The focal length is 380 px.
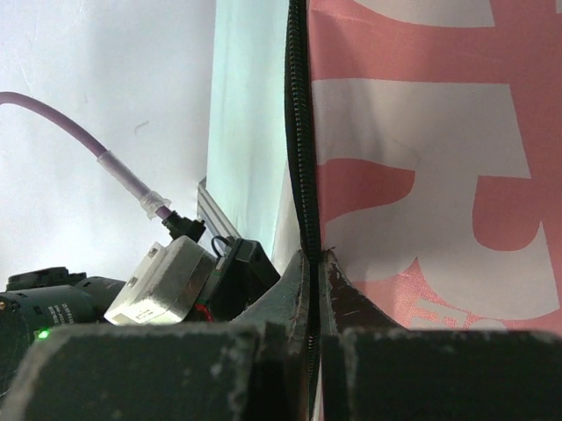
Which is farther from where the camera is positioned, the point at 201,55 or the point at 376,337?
the point at 201,55

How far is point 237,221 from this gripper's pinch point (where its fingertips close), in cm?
50.4

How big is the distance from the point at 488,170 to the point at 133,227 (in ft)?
2.456

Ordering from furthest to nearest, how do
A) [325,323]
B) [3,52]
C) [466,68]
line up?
[3,52] > [466,68] > [325,323]

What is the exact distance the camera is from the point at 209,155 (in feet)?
2.496

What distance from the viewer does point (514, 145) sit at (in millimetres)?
208

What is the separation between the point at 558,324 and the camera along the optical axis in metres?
0.208

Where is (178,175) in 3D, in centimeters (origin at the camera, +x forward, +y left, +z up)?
(81.2, 21.1, 7.2)

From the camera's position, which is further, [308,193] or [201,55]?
[201,55]

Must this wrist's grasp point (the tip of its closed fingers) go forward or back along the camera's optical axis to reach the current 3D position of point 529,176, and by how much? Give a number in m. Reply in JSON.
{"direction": "forward", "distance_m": 0.060}

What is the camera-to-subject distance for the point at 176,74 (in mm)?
721

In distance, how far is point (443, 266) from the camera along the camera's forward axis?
0.222 m

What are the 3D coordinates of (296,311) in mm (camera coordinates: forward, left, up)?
(86, -4, -23)

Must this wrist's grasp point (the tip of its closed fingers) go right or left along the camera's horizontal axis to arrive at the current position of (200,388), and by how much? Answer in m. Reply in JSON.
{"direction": "left", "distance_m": 0.020}

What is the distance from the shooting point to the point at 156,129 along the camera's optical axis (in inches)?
29.62

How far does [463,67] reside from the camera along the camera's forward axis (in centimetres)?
20.4

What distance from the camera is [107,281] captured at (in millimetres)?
312

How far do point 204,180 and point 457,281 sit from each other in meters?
0.678

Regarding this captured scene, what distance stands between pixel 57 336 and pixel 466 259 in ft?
0.748

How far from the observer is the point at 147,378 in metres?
0.033

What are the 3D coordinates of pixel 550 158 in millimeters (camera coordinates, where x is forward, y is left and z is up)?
(203, -155, 30)

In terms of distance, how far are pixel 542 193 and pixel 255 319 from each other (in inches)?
8.09

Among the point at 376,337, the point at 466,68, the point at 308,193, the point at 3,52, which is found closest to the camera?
the point at 376,337

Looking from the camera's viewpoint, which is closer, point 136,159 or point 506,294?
point 506,294

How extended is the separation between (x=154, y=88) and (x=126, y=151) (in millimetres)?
131

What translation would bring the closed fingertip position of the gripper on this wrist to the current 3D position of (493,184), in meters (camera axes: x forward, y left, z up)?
(0.065, -0.113, 0.034)

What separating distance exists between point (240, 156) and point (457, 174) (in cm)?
43.2
